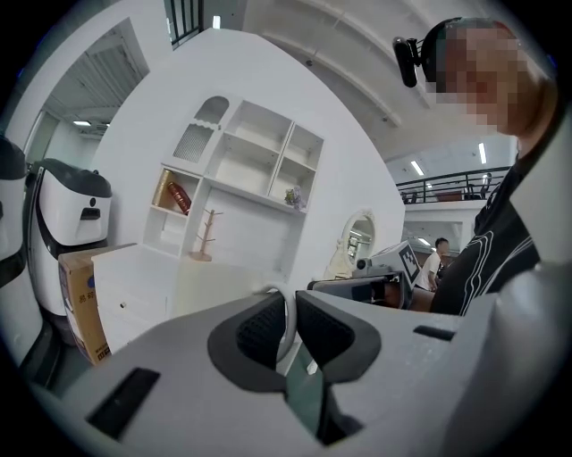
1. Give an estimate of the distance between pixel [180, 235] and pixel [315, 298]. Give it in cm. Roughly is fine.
112
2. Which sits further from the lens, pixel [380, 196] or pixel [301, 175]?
pixel [380, 196]
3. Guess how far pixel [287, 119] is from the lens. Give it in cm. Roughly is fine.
86
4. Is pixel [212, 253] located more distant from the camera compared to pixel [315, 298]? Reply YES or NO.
YES.
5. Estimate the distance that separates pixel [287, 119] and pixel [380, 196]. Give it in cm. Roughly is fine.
152
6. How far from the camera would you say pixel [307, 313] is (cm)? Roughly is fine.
9
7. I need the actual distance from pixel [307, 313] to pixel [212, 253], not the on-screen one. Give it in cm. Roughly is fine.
104
